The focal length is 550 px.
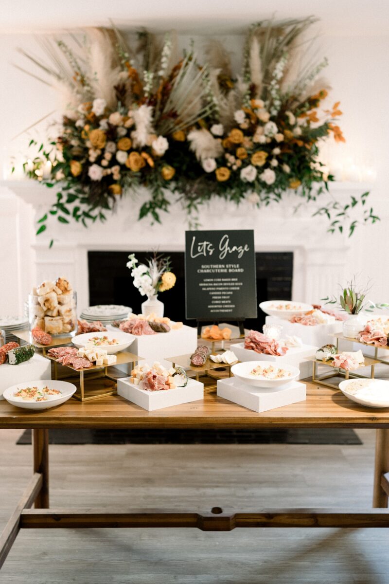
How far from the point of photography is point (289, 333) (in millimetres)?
2135

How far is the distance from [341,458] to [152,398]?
1.99 m

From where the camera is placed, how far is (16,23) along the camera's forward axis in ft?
12.7

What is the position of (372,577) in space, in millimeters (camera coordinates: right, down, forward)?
(687, 1103, 2109)

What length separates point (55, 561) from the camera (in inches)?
86.7

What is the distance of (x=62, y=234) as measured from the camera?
13.5ft

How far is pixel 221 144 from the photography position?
153 inches

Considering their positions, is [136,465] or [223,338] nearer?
[223,338]

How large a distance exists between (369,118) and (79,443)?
10.5ft

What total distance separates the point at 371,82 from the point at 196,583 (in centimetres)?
369

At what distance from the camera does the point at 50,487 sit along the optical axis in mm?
2793

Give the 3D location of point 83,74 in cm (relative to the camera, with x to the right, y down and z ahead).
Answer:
(-80, -156, 393)

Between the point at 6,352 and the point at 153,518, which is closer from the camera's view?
the point at 6,352

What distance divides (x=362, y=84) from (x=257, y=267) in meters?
1.61

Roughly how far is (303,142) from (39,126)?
2.01 meters

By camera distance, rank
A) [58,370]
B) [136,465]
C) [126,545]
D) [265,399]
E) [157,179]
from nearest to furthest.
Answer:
[265,399], [58,370], [126,545], [136,465], [157,179]

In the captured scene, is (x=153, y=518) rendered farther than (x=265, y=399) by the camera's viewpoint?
Yes

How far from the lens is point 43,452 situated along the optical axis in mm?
2479

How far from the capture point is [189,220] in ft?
13.3

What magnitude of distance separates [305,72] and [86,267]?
222 centimetres

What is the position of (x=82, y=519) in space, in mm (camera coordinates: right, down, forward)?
(-413, 842, 2021)

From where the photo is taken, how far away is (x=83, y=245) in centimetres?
414

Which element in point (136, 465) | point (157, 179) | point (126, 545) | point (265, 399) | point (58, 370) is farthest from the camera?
point (157, 179)
